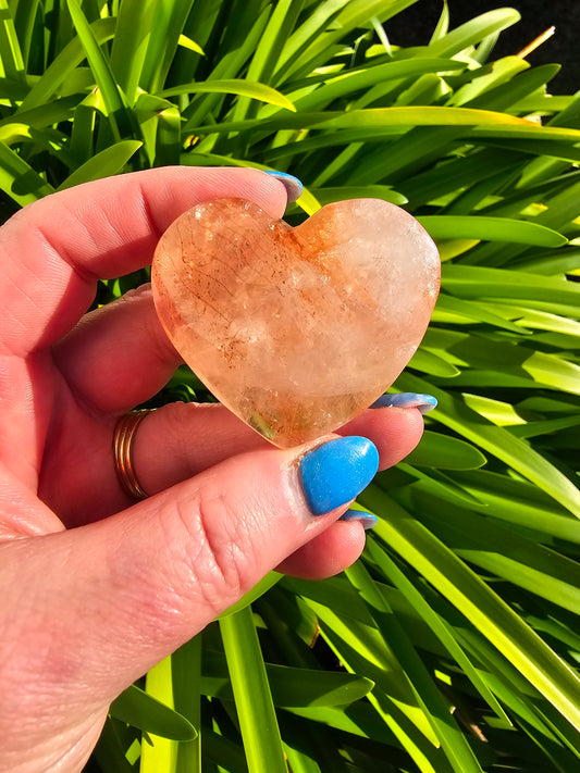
Question: Please work out how wide the fire quartz heart is.
a) 5.5 inches
b) 1.9 inches
c) 3.2 inches
d) 9.4 inches
Answer: b

Question: I want to know how far the gold ring located at (126, 452) is from the fire quartz heart located at (295, 309).
a) 0.7 inches
b) 1.0 inches
c) 2.1 inches
d) 1.4 inches
Answer: c

